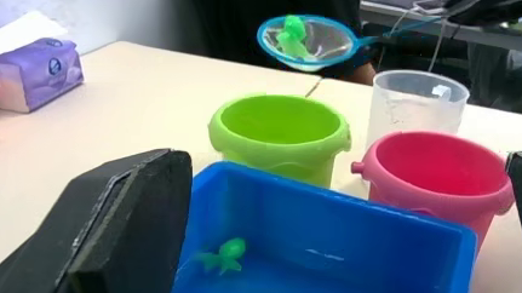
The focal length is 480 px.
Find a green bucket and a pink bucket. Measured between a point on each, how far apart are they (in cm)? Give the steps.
Green bucket: at (302, 145), depth ≈ 35.1 cm
Pink bucket: at (441, 176), depth ≈ 39.8 cm
Difference across the image ≈ 11.6 cm
Depth difference = 39.8 − 35.1 = 4.7 cm
Distance = √(difference across the image² + depth difference²) = √(11.6² + 4.7²) = 12.5 cm
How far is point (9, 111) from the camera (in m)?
0.568
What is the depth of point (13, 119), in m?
0.553
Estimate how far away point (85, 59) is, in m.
0.754
